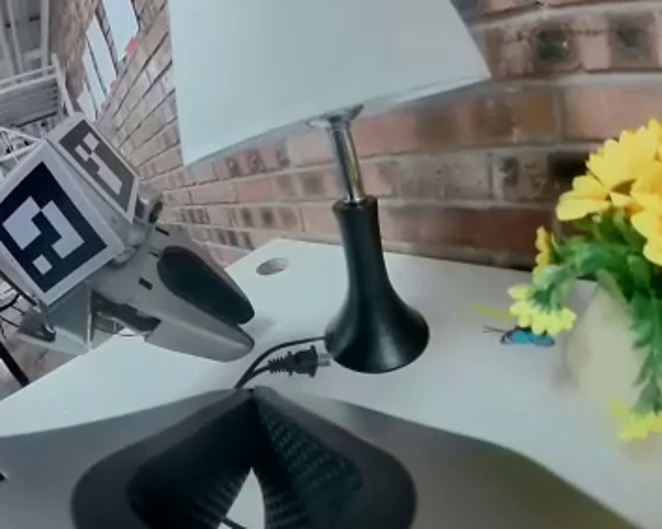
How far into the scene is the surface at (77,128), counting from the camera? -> It's about 10.0 centimeters away.
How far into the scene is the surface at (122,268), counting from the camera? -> It's about 13.0 centimeters away.
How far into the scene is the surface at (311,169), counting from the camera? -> It's about 42.4 centimeters away.
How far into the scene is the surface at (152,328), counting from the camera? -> It's about 15.0 centimeters away.
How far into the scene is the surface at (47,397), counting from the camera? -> It's about 22.9 centimeters away.
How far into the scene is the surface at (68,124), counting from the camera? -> It's about 9.3 centimeters away.
